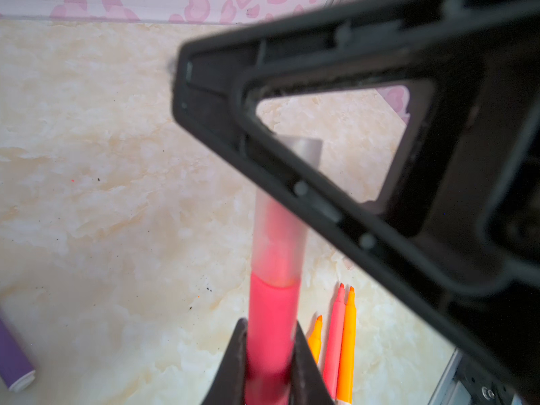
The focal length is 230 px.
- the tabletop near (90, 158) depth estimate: 11 inches
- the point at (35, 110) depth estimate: 11 inches
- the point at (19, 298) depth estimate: 8 inches
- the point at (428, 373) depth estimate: 12 inches
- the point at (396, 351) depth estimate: 12 inches
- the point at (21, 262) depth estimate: 8 inches
